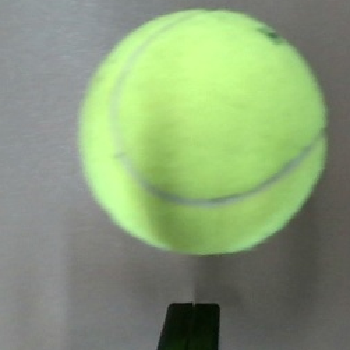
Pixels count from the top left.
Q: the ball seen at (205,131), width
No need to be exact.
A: 6 centimeters
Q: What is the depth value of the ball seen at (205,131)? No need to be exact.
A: 12 centimeters
